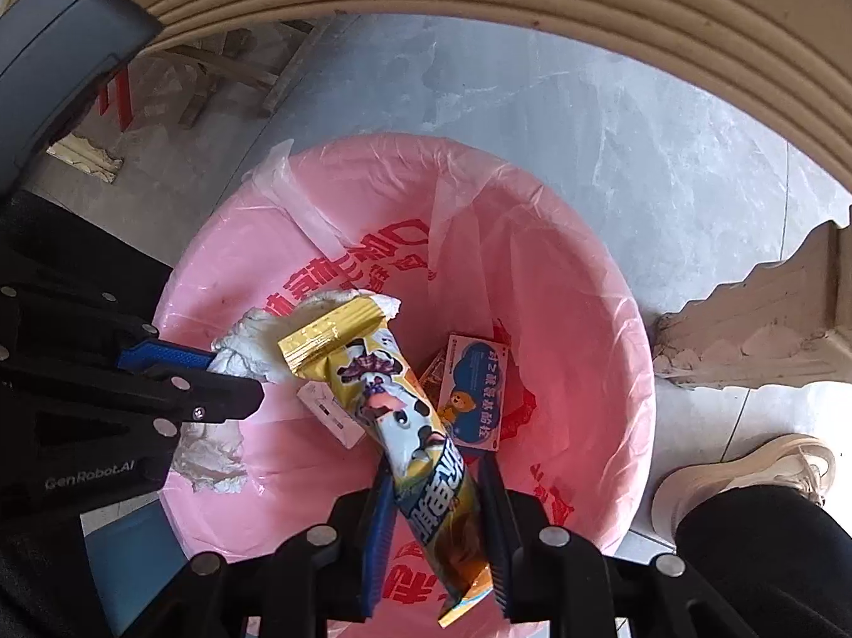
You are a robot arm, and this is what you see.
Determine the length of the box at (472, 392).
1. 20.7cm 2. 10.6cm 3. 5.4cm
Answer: 2
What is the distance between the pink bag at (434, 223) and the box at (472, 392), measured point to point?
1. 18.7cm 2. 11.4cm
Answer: 1
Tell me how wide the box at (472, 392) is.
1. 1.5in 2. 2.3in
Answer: 2
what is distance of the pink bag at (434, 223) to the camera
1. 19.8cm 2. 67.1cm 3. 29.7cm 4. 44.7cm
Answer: 1
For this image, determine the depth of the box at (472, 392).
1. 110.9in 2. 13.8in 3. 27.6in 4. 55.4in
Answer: 2
